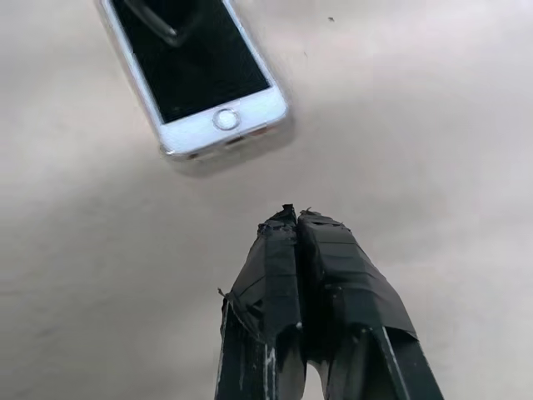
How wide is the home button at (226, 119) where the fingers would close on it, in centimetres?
1.0 centimetres
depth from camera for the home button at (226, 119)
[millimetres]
135 millimetres
